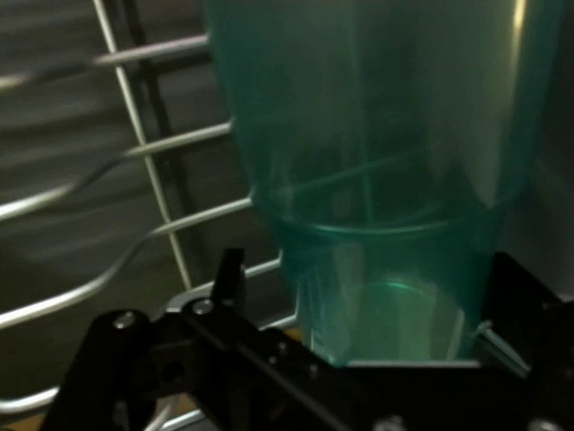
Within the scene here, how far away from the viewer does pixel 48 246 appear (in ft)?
0.567

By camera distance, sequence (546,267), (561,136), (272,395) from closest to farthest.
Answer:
1. (272,395)
2. (561,136)
3. (546,267)

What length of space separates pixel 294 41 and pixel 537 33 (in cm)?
5.4

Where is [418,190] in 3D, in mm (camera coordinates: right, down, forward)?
(33, -6, 112)

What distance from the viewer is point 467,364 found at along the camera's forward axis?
0.323 ft

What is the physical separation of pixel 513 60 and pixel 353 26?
0.038 meters

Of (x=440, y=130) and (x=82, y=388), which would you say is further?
(x=440, y=130)

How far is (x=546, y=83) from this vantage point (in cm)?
11.3

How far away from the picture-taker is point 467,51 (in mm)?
95

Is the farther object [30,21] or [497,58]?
[30,21]

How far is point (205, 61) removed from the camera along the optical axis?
0.543ft

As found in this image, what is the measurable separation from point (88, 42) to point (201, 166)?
5.9 centimetres

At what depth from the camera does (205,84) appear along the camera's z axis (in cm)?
16.8

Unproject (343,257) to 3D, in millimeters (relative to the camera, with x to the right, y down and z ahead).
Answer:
(16, 12, 124)

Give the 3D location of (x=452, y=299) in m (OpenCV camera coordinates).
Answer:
(0.051, 0.026, 0.136)

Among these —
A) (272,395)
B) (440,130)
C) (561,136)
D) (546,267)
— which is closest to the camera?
(272,395)

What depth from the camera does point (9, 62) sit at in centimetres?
14.7

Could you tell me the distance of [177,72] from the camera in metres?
0.164

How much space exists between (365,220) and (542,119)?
71mm

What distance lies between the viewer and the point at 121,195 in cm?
17.4

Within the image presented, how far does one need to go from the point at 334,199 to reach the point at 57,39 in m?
0.112

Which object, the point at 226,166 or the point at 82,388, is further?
the point at 226,166
